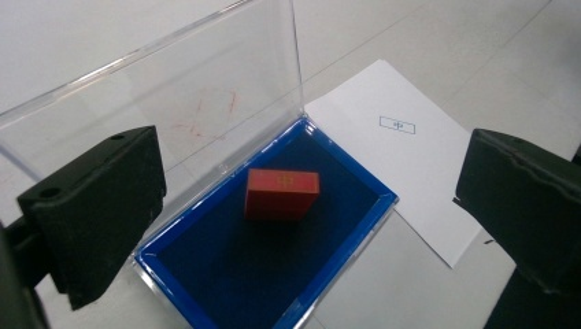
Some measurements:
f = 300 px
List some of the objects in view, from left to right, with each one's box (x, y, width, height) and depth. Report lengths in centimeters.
1. blue ink pad: [134, 118, 263, 211], 15.2 cm
2. red stamp block: [245, 169, 74, 52], 13.5 cm
3. white paper sheet: [306, 60, 175, 207], 23.5 cm

